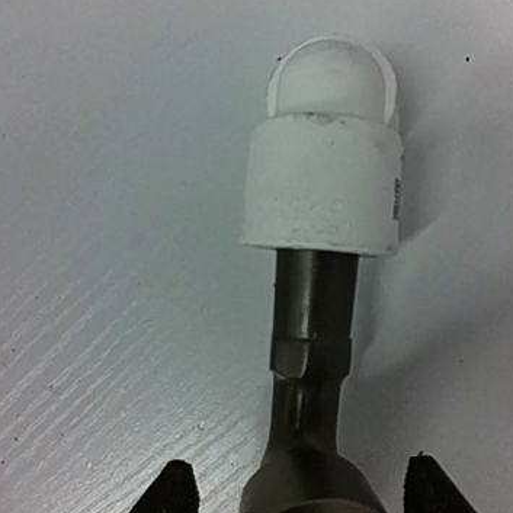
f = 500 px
Input: Quick one: depth of the white fitting at [327, 147]? A rough figure will do. Tell me briefly.
Output: Estimated at 110mm.
Input: Width of the white fitting at [327, 147] greater than 20mm? True or false?
Output: True
